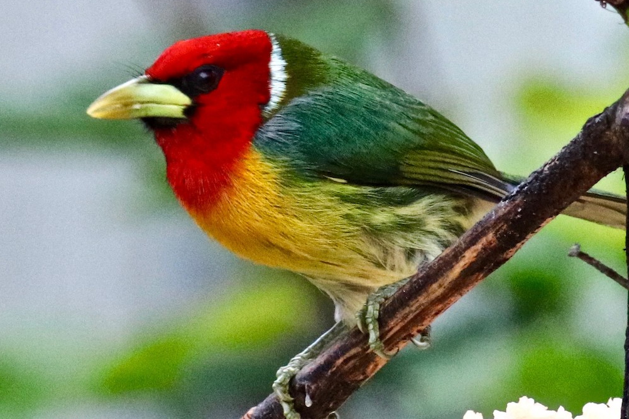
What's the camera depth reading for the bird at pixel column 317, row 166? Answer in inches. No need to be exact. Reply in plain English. 16 inches.
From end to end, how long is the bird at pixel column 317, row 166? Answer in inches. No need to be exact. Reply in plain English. Estimated 5 inches.
